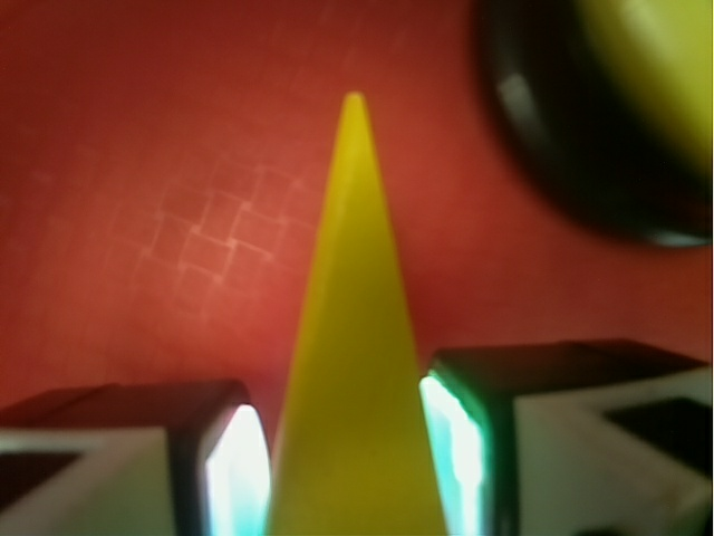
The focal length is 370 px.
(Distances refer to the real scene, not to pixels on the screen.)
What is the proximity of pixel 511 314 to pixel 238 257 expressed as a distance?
0.059 metres

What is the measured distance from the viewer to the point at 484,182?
0.078 metres

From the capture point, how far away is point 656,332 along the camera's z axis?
0.264 ft

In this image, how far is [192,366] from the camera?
7.6cm

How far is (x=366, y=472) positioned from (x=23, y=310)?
80 millimetres

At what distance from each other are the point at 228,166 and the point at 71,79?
0.040 metres

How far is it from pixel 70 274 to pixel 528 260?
98 mm

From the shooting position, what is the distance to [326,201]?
7.5 cm

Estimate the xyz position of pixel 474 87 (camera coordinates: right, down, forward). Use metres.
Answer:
(0.029, -0.040, 0.077)

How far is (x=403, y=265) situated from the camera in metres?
0.076

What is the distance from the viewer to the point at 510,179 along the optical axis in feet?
0.256

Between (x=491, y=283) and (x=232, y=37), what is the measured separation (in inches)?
2.99

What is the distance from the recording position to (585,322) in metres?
0.079

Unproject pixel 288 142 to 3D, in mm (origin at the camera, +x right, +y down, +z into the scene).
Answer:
(-11, -27, 76)

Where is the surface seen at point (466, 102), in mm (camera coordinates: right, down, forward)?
(27, -37, 77)

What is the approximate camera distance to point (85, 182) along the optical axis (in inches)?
2.93

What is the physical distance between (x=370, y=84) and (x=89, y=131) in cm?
6.1

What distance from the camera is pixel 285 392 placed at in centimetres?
7.2
